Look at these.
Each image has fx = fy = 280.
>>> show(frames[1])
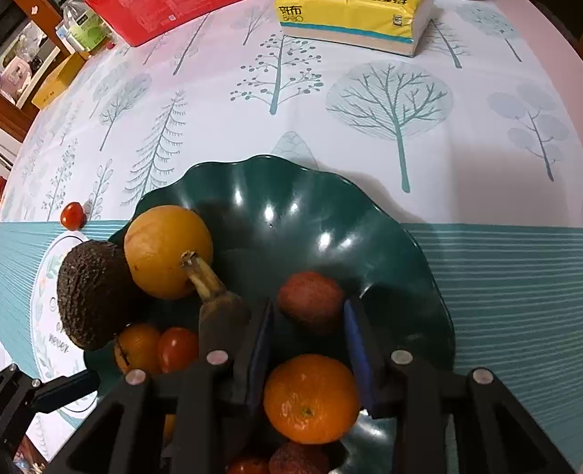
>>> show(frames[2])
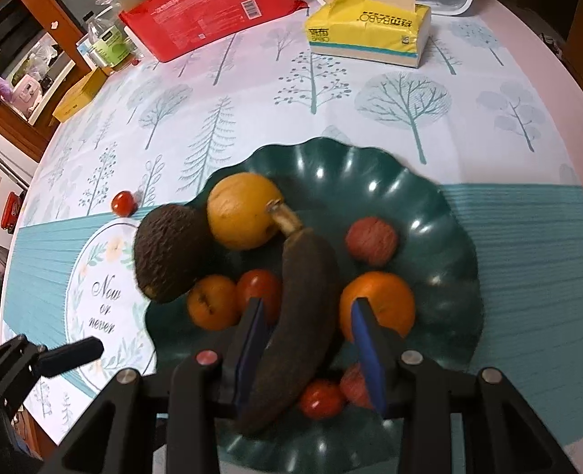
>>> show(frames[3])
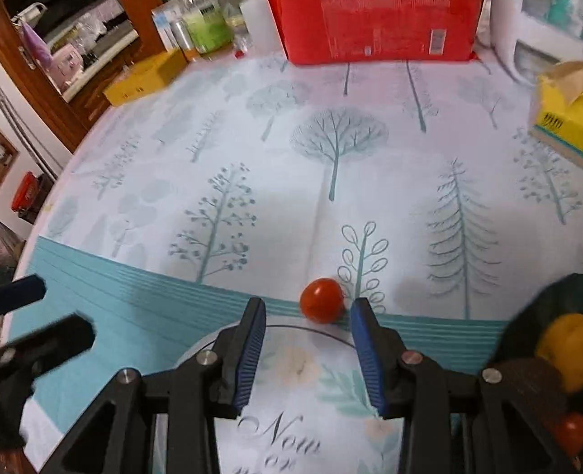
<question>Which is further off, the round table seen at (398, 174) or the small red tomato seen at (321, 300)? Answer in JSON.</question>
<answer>{"answer": "round table"}</answer>
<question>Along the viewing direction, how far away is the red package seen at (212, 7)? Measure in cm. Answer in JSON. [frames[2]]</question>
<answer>{"answer_cm": 32}</answer>
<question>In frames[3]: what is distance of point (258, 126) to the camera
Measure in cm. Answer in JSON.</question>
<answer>{"answer_cm": 30}</answer>
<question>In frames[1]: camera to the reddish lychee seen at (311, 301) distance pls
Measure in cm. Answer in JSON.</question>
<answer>{"answer_cm": 12}</answer>
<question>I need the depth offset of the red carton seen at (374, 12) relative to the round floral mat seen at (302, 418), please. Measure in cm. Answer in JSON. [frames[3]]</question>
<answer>{"answer_cm": 9}</answer>
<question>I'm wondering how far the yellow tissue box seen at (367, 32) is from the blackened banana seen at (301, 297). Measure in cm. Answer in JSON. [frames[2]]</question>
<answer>{"answer_cm": 27}</answer>
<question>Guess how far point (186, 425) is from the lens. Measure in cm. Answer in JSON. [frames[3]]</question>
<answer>{"answer_cm": 5}</answer>
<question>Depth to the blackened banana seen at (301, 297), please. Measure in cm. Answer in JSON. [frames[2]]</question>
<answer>{"answer_cm": 15}</answer>
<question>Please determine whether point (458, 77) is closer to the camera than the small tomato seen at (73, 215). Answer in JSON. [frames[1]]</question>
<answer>{"answer": true}</answer>
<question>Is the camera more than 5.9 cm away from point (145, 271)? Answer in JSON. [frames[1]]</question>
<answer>{"answer": true}</answer>
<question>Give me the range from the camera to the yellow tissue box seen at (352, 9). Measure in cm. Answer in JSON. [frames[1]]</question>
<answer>{"answer_cm": 16}</answer>
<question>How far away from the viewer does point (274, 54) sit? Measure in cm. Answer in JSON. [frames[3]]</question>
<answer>{"answer_cm": 39}</answer>
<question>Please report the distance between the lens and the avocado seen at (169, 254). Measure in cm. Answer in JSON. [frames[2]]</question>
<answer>{"answer_cm": 16}</answer>
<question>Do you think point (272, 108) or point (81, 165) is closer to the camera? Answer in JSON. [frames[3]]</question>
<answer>{"answer": "point (272, 108)"}</answer>
